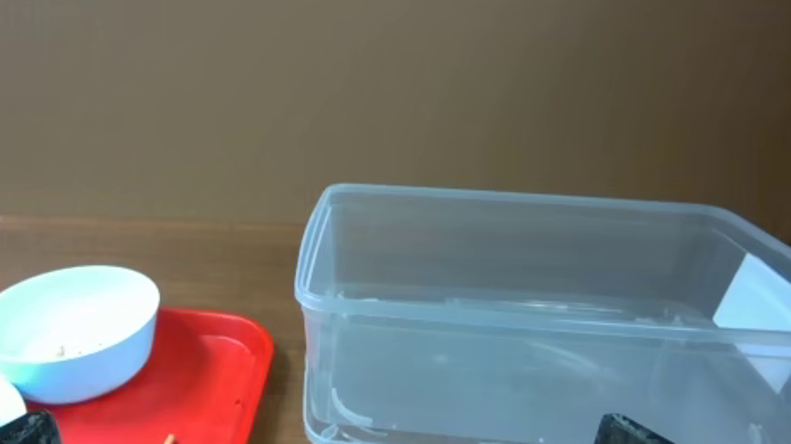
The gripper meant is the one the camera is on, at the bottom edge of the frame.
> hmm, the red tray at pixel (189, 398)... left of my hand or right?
The red tray at pixel (189, 398)? left.
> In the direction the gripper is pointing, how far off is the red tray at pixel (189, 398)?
About 0.217 m along the axis.
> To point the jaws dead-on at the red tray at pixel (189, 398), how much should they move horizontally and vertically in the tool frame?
It's 0.093 m left and 0.179 m down.
